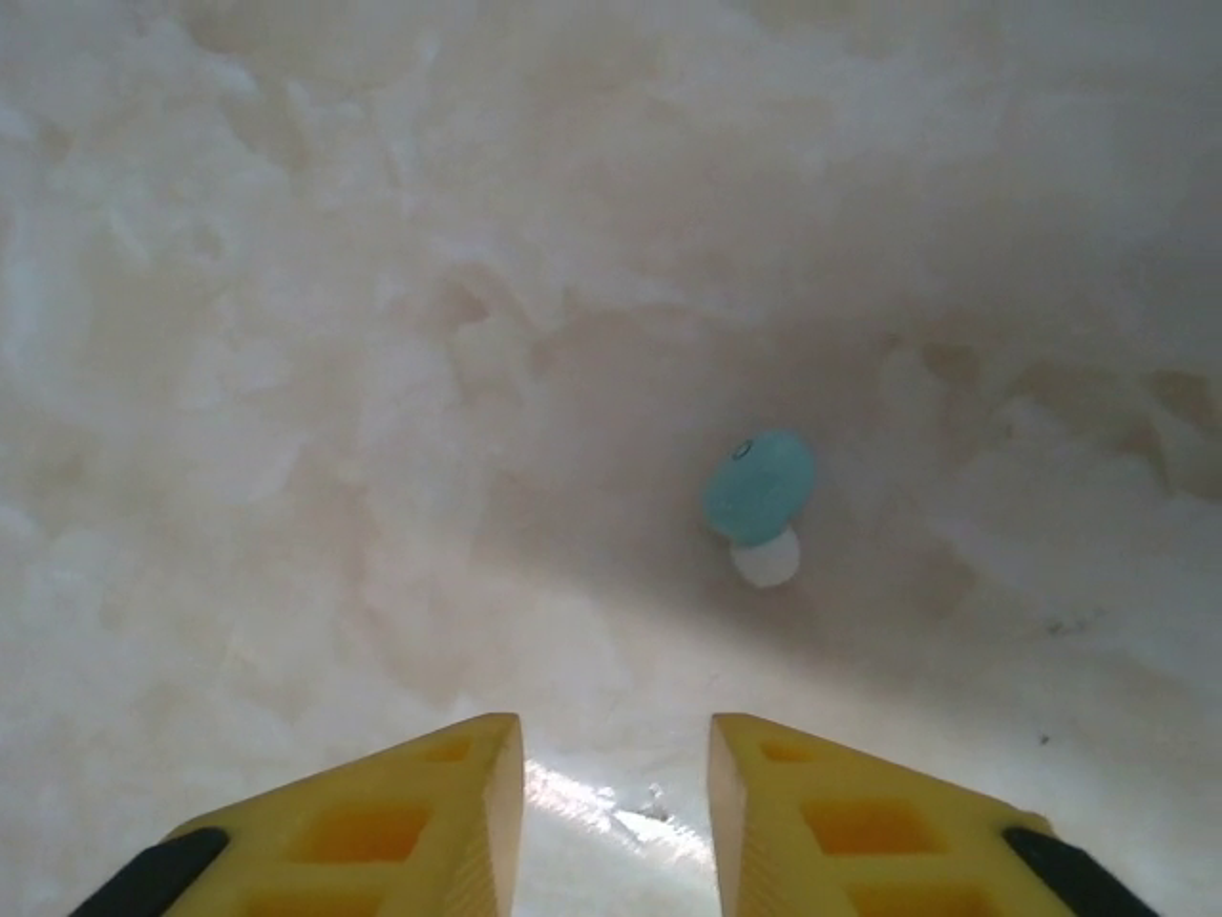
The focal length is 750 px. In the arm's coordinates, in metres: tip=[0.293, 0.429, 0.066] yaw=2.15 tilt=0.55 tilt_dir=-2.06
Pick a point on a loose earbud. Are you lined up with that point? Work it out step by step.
Loose earbud: at (758, 497)
Spot straight below the gripper: (693, 655)
Error right in the image: about 0.014 m
Error up in the image: about 0.030 m
Image right, in the arm's axes = (cos(yaw), sin(yaw)) = (cos(2.15), sin(2.15)) = (-0.547, 0.837)
Image up, in the arm's axes = (-sin(yaw), cos(yaw)) = (-0.837, -0.547)
Move = error right * image right + error up * image up = 0.014 * (-0.547, 0.837) + 0.030 * (-0.837, -0.547) = (-0.033, -0.005) m
New position = tip + move = (0.293, 0.429) + (-0.033, -0.005) = (0.260, 0.424) m
Length of the move = sqrt((-0.033)^2 + (-0.005)^2) = 0.033 m
Lined up (within 0.02 m)? 0.033 >= 0.02, so no
